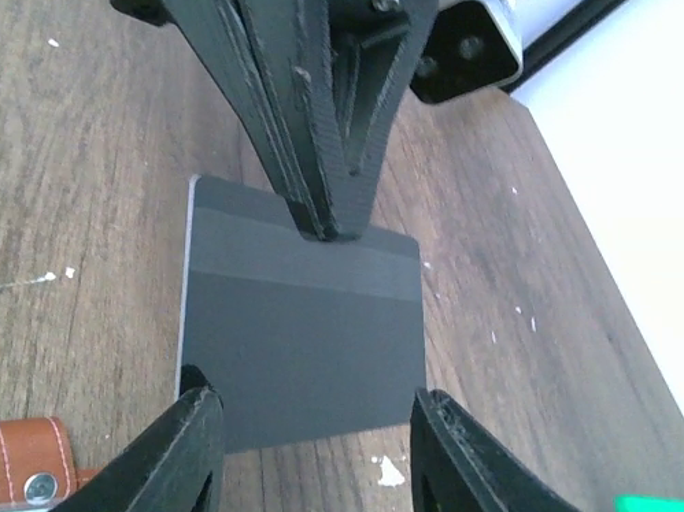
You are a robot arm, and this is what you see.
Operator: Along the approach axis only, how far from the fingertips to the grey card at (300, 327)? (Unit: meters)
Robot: 0.025m forward.
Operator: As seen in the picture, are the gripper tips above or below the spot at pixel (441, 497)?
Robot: Above.
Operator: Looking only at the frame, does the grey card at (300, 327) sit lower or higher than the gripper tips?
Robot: Higher.
